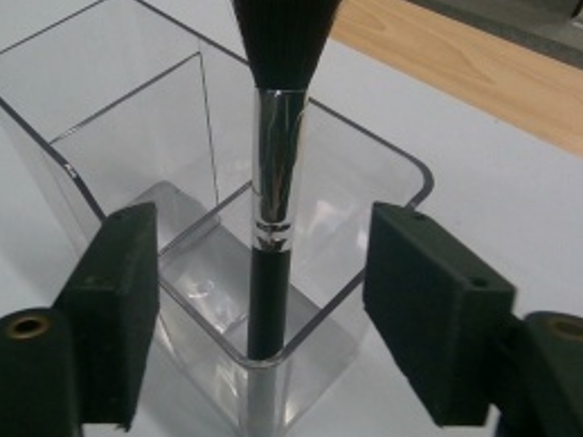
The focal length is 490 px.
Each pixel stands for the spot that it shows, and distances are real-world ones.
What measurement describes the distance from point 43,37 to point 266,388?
0.425ft

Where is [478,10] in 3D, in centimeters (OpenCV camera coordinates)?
(57.0, -64.7, 161.7)

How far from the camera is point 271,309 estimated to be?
0.484ft

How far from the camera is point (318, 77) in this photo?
0.986 ft

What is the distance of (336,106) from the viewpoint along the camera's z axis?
285mm

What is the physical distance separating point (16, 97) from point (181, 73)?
57mm

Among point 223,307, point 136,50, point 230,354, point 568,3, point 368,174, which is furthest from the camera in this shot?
point 568,3

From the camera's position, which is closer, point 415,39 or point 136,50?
point 136,50

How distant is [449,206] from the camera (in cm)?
24.5

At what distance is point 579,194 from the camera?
25.2 centimetres

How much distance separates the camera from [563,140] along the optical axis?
0.997ft

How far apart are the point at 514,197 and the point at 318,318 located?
17.3 centimetres

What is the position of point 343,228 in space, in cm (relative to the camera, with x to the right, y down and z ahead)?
(1.6, 0.3, 16.6)

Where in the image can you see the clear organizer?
(79, 120)

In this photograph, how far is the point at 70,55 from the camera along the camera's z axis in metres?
0.161

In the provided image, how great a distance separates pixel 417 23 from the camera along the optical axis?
37.3 centimetres

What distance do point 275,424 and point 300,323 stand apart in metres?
0.055

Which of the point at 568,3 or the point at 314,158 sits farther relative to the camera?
the point at 568,3

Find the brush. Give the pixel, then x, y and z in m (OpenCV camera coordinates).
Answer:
[273,176], at (-0.004, -0.009, 0.105)
